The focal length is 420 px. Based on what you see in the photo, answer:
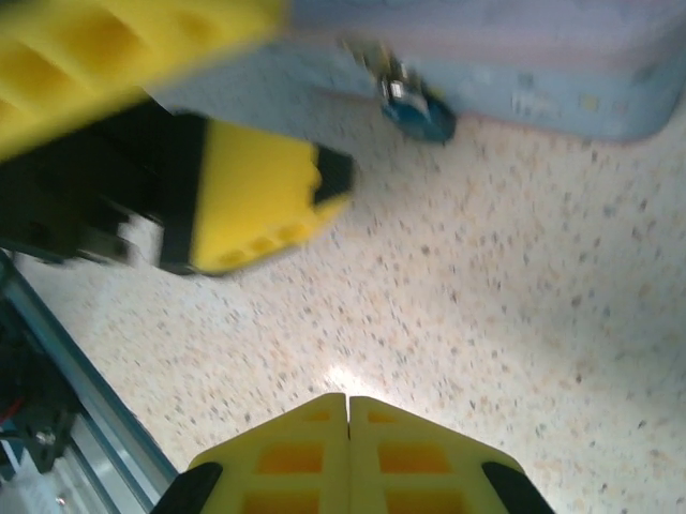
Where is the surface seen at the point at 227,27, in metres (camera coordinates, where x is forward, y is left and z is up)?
(0.063, 0.018, 0.035)

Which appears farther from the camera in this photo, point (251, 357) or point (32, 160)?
point (251, 357)

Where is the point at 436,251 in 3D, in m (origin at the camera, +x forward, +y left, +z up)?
(0.183, -0.040, 0.004)

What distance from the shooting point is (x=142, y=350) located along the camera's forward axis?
29.6 cm

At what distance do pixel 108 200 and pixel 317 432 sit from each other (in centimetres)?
10.7

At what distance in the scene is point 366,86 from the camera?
0.18m

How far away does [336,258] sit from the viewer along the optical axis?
212 mm

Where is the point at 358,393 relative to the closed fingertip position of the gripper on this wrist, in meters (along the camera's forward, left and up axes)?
(0.104, -0.005, -0.028)

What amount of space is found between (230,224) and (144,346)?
0.20 m

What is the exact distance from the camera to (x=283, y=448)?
0.07m

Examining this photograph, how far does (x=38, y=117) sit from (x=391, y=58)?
0.348 ft

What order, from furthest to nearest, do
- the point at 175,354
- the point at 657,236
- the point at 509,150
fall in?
the point at 175,354 → the point at 509,150 → the point at 657,236

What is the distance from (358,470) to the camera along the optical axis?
2.42 inches

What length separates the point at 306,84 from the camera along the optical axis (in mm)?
237

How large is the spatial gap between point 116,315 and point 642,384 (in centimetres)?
32.8

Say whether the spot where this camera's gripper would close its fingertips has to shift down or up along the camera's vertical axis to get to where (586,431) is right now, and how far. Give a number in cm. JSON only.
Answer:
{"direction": "down", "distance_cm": 2.5}

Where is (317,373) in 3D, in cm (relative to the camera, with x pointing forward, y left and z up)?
(21.1, 1.3, -5.6)

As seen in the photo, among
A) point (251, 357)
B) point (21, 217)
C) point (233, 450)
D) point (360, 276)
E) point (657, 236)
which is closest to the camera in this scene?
point (233, 450)

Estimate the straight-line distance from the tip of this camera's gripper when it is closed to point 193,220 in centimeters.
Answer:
9.1

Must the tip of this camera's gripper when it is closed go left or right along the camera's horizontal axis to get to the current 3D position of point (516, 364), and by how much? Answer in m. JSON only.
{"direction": "right", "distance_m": 0.065}

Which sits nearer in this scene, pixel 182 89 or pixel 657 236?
pixel 657 236

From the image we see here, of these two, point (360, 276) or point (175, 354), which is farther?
point (175, 354)

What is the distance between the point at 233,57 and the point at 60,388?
0.30 m

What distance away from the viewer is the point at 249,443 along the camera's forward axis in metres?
0.07

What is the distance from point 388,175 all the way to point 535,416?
0.394 ft

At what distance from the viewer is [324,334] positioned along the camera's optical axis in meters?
0.21

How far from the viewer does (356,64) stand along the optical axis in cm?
15.7
